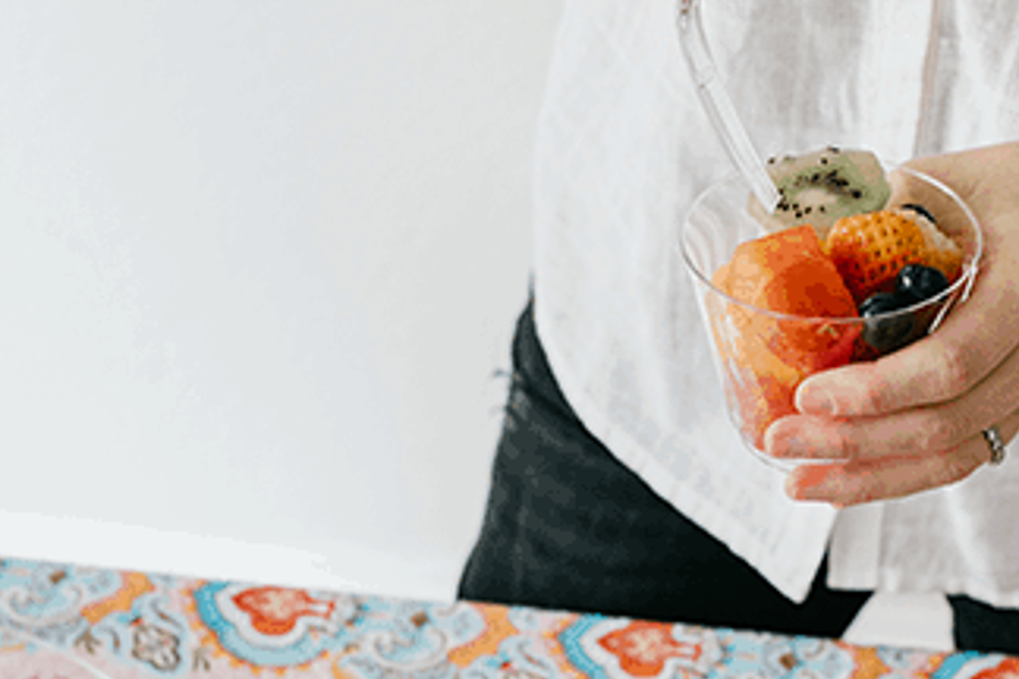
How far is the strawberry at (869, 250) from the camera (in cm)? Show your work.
Edge pixels: (836, 268), (921, 220)
Actual size: about 3.5 cm
Size in the image = sqrt((921 - 836)^2 + (268 - 220)^2) = 98 px
Focal length: about 2230 px
Depth = focal length * actual size / size in the image = 2230 * 3.5 / 98 = 79.6 cm
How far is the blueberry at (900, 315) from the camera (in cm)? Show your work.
Edge pixels: (865, 342), (947, 274)
Actual size: about 3.8 cm
Size in the image = sqrt((947 - 865)^2 + (342 - 274)^2) = 107 px
Depth = focal length * actual size / size in the image = 2230 * 3.8 / 107 = 79.2 cm
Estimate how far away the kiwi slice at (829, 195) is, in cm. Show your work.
Edge pixels: (773, 183), (890, 184)
Actual size: about 4.4 cm
Size in the image = sqrt((890 - 773)^2 + (184 - 183)^2) = 117 px
Depth = focal length * actual size / size in the image = 2230 * 4.4 / 117 = 83.9 cm
